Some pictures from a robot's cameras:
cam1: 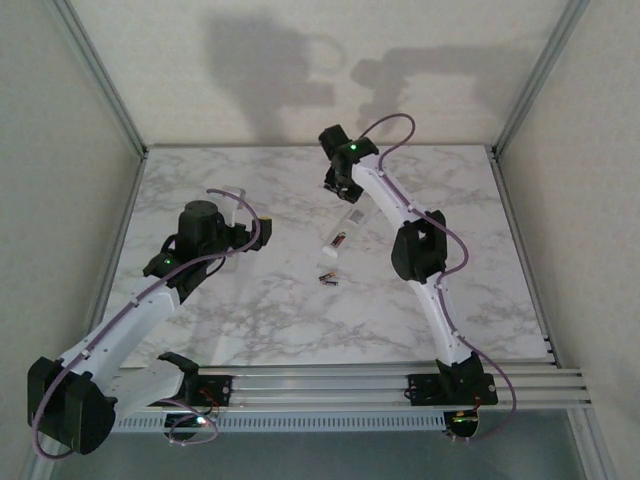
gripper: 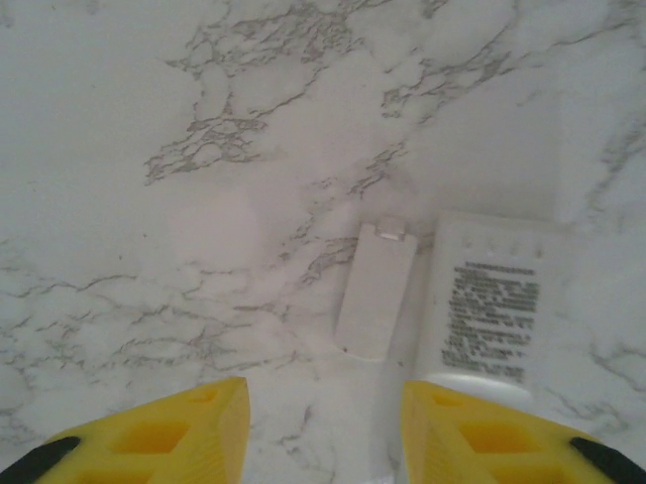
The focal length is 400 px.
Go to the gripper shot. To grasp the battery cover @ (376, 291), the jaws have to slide right.
